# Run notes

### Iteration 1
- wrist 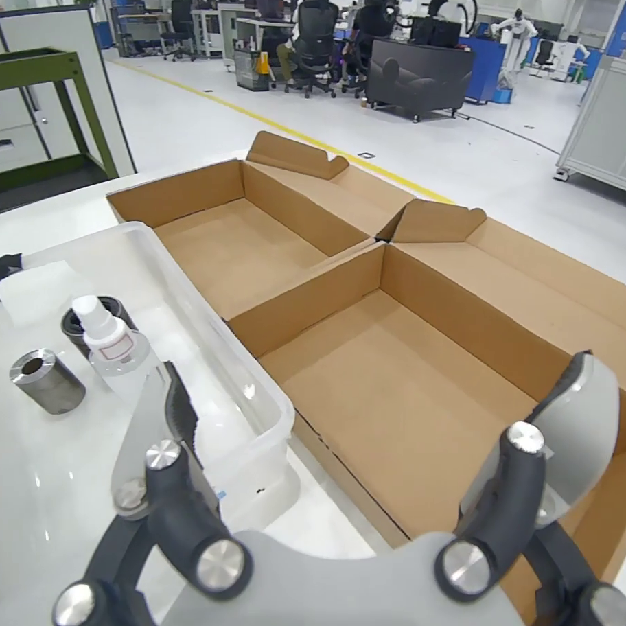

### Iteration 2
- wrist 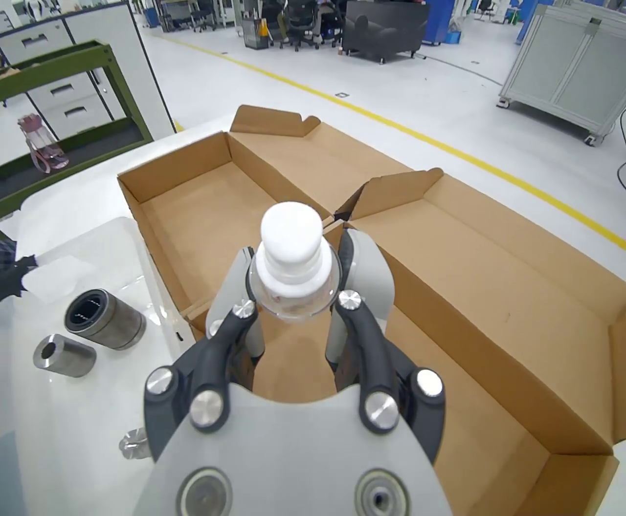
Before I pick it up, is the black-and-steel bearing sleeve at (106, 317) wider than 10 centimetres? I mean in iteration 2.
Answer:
No
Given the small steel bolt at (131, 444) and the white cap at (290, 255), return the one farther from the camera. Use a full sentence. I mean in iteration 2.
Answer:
Seen from the camera, of the small steel bolt at (131, 444) and the white cap at (290, 255) the further one is the small steel bolt.
